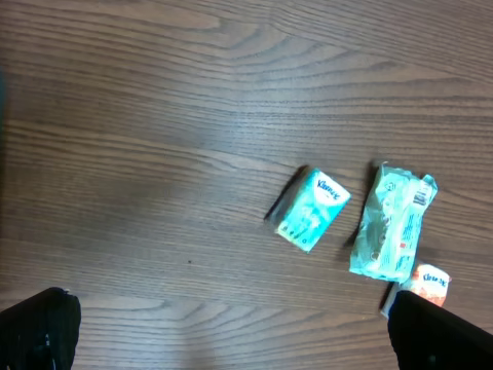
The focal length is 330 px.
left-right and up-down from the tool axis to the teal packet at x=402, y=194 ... 17.6 centimeters to the right, then 8.7 centimeters down
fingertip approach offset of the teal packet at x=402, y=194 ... 23.3 centimeters
